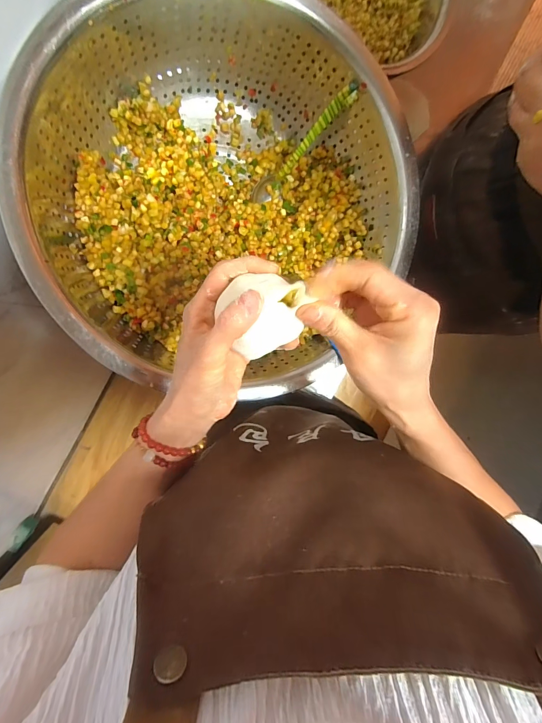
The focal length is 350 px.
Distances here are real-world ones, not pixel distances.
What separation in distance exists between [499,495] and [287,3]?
1.752 ft

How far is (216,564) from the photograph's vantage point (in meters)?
0.20

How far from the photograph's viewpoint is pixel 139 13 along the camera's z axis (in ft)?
1.05

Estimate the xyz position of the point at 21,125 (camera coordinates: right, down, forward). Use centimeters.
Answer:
(-23.2, -22.0, 29.1)

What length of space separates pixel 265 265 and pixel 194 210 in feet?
0.86

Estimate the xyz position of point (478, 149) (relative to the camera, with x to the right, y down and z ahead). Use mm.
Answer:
(263, -272, 432)

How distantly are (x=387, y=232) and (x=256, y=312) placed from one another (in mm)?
336

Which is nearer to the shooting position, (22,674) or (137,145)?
(22,674)

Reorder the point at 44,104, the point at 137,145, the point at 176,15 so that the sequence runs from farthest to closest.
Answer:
1. the point at 137,145
2. the point at 176,15
3. the point at 44,104

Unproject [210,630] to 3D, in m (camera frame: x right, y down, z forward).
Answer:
(-0.030, 0.128, 0.177)

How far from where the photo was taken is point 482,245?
1.451ft

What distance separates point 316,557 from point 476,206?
1.466ft

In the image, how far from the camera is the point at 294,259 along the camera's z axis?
0.49m

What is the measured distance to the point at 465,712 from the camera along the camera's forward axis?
0.532ft

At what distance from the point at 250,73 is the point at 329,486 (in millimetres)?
502

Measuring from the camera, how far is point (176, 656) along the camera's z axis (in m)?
0.17

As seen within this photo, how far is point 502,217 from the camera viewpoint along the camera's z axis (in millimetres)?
408

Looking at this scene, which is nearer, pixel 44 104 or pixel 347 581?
pixel 347 581

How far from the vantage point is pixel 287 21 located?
365 millimetres

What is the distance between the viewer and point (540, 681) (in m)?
0.17

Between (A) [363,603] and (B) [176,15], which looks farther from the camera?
(B) [176,15]

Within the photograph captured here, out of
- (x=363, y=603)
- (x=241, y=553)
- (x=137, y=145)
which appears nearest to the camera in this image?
(x=363, y=603)

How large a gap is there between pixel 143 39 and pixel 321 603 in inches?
20.92
